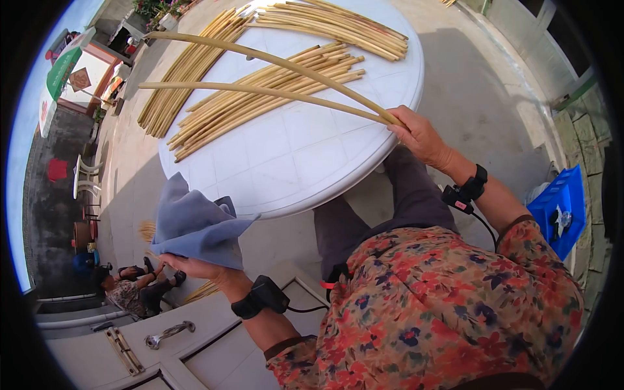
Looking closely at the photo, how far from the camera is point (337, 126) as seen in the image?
370mm

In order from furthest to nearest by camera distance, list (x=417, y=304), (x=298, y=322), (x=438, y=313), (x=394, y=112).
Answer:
(x=298, y=322), (x=394, y=112), (x=417, y=304), (x=438, y=313)

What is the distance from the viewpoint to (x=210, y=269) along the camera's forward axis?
0.257 meters

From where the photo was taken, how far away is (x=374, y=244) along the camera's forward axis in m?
0.417

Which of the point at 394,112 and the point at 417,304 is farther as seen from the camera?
the point at 394,112

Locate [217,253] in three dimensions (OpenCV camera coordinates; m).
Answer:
(-0.147, 0.094, 0.278)

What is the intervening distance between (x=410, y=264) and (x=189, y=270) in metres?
0.321

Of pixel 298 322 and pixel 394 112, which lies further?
pixel 298 322

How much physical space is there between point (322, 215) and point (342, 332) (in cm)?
40.9

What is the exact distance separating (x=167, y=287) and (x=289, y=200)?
171.8 cm

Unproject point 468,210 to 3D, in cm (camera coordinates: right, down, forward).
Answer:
(30.0, 3.4, 29.9)

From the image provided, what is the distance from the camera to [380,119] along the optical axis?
298mm

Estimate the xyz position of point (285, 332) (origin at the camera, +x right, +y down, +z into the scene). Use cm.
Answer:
(-4.9, 25.0, 29.4)

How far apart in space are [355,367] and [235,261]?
0.774 ft

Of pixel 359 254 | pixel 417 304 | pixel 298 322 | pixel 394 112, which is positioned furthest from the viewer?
pixel 298 322

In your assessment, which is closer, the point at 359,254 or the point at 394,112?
the point at 394,112

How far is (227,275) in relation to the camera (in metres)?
0.273

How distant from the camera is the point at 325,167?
14.74 inches

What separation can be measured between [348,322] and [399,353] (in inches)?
3.64

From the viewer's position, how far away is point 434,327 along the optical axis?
0.130 metres

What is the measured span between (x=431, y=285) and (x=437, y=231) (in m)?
0.166

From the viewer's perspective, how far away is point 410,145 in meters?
0.287

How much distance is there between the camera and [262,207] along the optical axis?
0.399 metres
